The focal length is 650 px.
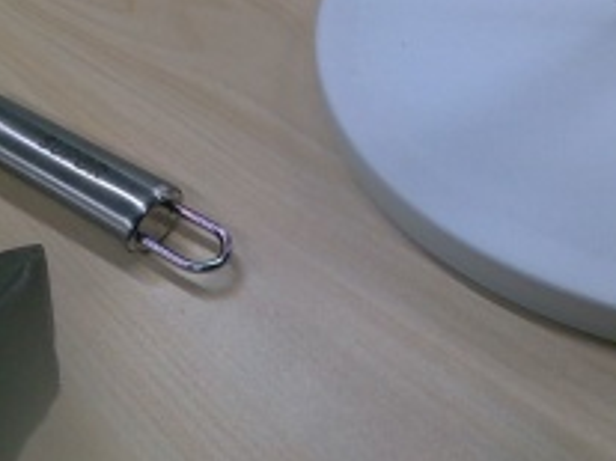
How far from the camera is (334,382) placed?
13.9cm

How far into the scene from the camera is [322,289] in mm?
152

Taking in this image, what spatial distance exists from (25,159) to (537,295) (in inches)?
5.42

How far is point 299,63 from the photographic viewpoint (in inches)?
7.97

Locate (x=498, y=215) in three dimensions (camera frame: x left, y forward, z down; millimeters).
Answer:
(-42, 145, -3)

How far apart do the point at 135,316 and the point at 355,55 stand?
0.094 meters

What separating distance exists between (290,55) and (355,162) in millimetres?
59

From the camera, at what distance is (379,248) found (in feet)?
0.517

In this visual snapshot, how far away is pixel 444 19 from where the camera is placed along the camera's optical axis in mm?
189

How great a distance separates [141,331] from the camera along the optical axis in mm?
152

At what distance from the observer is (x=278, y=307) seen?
15.1cm

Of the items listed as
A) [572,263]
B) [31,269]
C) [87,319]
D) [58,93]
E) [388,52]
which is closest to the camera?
[31,269]

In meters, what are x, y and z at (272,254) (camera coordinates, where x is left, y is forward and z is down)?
(0.009, 0.161, 0.006)

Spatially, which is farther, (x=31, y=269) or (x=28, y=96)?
(x=28, y=96)

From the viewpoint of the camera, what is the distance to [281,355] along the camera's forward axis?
0.144m

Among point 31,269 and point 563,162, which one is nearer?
point 31,269

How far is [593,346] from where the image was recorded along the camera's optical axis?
0.444ft

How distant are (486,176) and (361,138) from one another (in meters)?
0.033

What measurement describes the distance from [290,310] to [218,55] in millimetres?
101

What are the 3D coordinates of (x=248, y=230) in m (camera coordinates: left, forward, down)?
(0.015, 0.166, 0.000)

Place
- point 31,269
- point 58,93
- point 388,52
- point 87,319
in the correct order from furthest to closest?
point 58,93 → point 388,52 → point 87,319 → point 31,269

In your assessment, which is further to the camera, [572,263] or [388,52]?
[388,52]

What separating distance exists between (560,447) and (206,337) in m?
0.078
